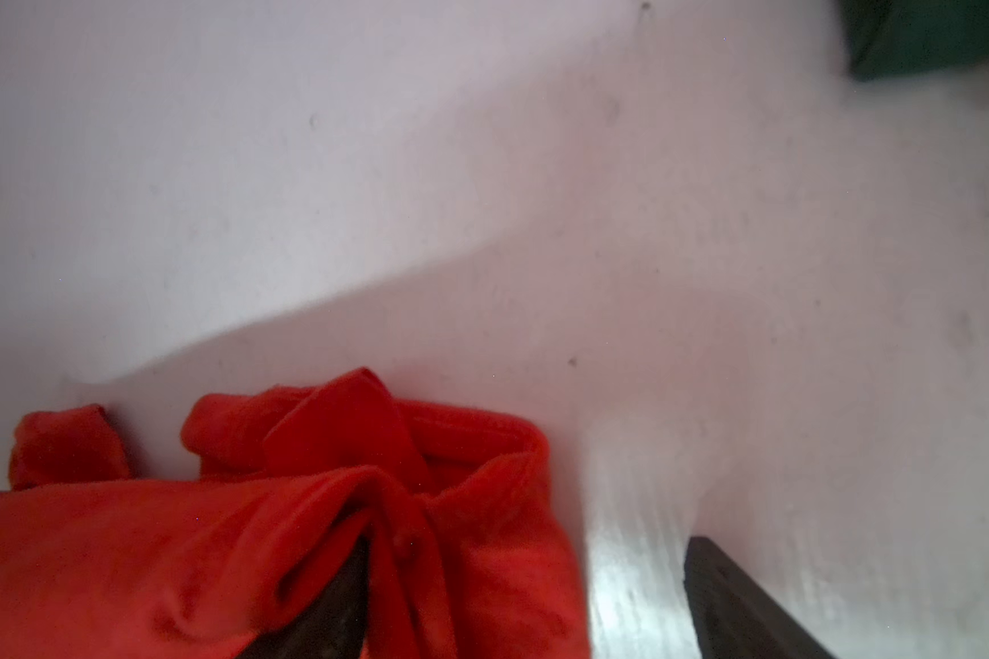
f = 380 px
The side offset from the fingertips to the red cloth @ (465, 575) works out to 16 mm to the left.
